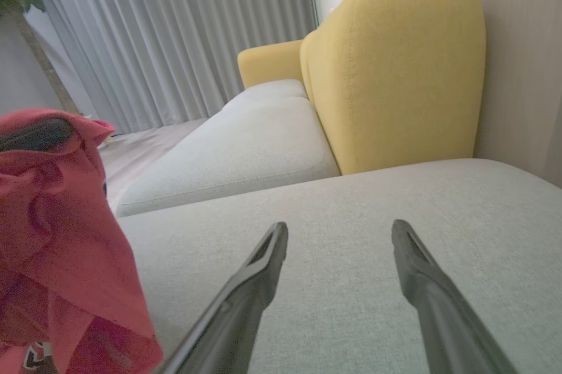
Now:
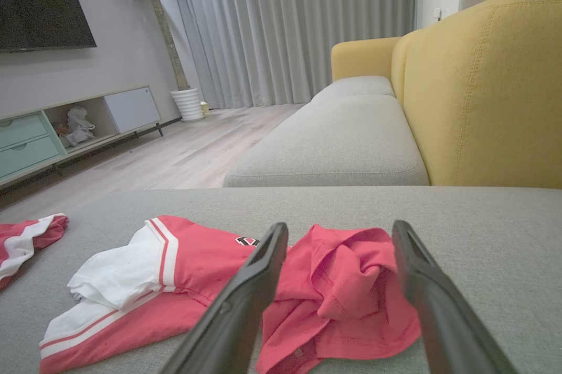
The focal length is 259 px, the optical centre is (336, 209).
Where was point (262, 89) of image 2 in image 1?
[170, 106]
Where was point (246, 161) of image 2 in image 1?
[139, 185]
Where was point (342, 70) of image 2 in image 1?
[252, 77]
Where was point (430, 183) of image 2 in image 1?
[339, 174]
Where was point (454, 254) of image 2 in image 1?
[341, 239]
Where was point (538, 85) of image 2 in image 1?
[407, 67]
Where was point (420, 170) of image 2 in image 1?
[327, 164]
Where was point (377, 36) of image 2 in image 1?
[282, 40]
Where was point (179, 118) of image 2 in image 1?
hidden
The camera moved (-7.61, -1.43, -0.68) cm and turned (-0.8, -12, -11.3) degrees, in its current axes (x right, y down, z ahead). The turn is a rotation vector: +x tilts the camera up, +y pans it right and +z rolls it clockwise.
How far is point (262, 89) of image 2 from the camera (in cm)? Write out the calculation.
In image 1: (170, 106)
Lens distortion: small
Without the rotation = (170, 106) rotated by (0.8, 12, 11.3) degrees = (258, 89)
Disparity in x = 258 - 262 = -4 px, too small to triangulate
Estimated depth ~ 372.7 cm
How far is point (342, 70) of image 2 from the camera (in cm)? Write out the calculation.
In image 1: (252, 77)
Lens distortion: small
Without the rotation = (252, 77) rotated by (0.8, 12, 11.3) degrees = (335, 69)
Disparity in x = 335 - 342 = -7 px, too small to triangulate
Estimated depth ~ 267.3 cm
